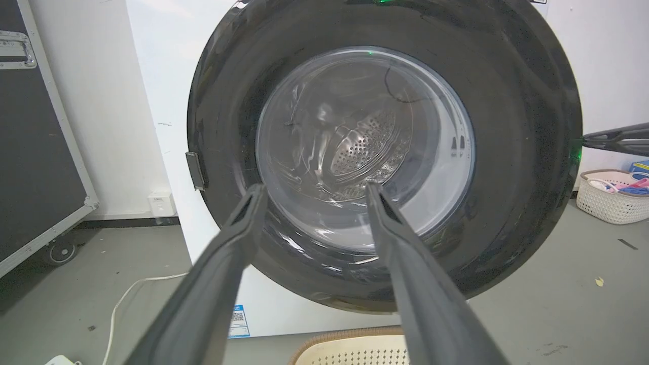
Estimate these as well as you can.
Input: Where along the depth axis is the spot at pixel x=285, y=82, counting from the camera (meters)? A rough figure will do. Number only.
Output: 0.36
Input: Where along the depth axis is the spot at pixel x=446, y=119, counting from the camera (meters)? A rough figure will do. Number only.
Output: 0.40
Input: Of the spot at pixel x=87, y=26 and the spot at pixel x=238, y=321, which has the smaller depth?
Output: spot at pixel x=238, y=321
